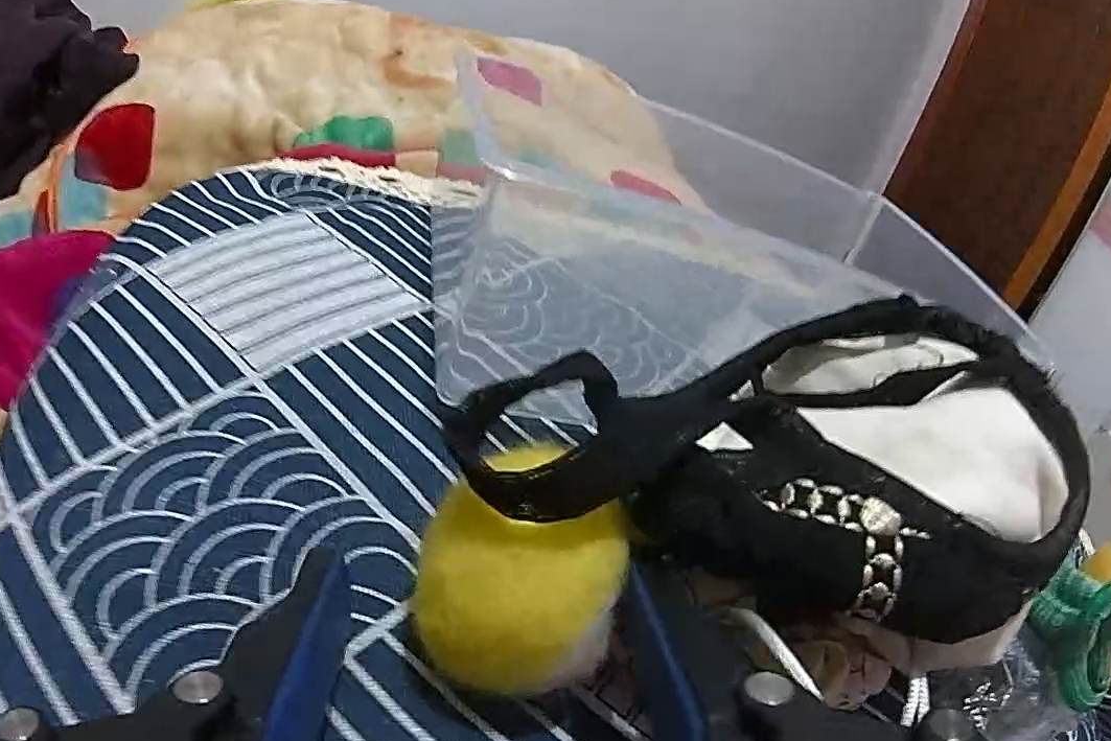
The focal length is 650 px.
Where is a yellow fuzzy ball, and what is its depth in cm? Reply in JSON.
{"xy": [511, 606], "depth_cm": 10.3}
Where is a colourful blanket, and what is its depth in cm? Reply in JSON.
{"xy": [237, 83], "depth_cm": 54.1}
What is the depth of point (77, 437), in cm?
13.5
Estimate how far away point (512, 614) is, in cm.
10.3
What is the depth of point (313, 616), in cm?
9.4
